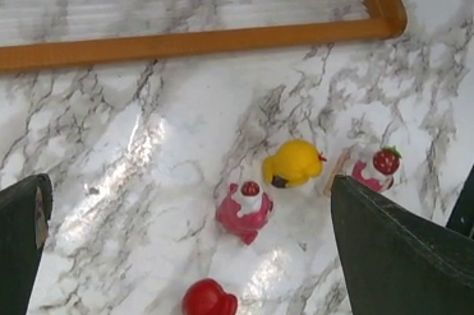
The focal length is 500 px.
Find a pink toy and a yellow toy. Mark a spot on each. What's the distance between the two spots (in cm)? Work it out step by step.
Pink toy: at (245, 208), depth: about 37.0 cm
Yellow toy: at (297, 162), depth: about 40.2 cm
Difference across the image: about 5.4 cm
Depth difference = 40.2 - 37.0 = 3.2 cm
Total distance = sqrt(difference across the image^2 + depth difference^2) = sqrt(5.4^2 + 3.2^2) = 6.3 cm
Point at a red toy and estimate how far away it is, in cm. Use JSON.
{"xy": [208, 306], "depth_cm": 34.3}
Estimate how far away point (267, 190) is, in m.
0.441
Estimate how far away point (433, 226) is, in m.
0.101
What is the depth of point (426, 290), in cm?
8.5
